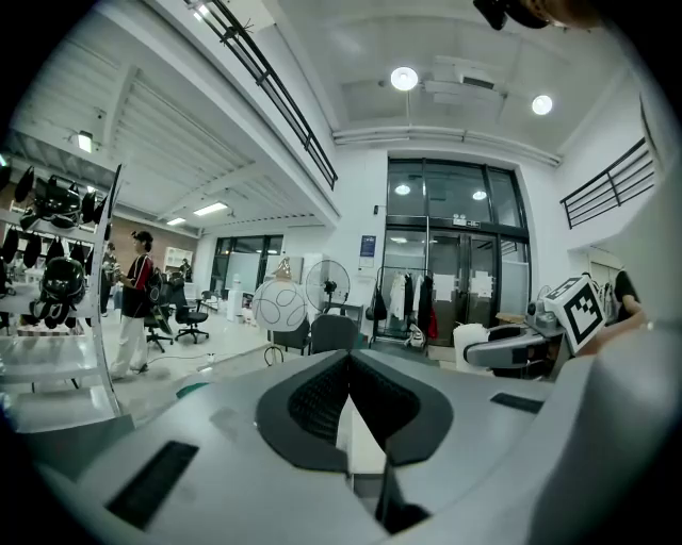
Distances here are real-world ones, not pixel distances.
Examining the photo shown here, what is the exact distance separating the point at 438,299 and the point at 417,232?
148.0 centimetres

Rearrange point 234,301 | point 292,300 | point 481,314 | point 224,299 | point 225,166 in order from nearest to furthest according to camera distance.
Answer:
point 292,300 → point 225,166 → point 481,314 → point 234,301 → point 224,299

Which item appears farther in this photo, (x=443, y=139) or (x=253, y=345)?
(x=443, y=139)

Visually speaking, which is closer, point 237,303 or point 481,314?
point 481,314

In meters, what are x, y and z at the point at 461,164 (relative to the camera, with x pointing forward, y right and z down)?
(3.125, 3.010, -2.801)

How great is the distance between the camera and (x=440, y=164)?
329.5 cm

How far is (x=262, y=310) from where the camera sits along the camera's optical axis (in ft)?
1.01

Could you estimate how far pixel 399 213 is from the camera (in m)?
3.42

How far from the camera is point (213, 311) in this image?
402.5 centimetres

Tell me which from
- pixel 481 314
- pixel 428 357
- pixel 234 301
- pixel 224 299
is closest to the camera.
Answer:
pixel 428 357

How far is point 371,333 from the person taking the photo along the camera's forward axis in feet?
9.74

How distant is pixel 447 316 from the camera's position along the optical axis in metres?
2.92

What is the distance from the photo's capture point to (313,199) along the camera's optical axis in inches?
94.99

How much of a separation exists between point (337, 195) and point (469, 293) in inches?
141.30

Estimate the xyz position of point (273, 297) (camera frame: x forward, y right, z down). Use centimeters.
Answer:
(31.3, -14.5, 5.0)

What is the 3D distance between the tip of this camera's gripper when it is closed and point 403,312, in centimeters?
259.0

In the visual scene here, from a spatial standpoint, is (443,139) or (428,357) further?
(443,139)

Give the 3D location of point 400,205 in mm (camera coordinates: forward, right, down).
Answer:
(3434, 1275, -1547)

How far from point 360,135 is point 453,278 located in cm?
393.9

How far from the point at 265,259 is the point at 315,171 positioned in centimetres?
288.9

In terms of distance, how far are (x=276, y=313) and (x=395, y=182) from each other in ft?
13.79

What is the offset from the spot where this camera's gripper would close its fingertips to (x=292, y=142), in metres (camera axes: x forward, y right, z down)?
(1.445, -0.622, -1.614)

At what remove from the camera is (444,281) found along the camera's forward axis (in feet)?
9.84

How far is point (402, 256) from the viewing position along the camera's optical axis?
3.28 m

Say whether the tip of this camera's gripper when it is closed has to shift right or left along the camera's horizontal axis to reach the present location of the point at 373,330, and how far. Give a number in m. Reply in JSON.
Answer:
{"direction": "right", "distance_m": 0.554}

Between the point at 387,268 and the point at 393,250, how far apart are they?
42.7 cm

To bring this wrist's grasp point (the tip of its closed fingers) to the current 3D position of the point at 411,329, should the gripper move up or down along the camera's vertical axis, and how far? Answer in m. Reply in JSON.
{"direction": "down", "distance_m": 0.951}
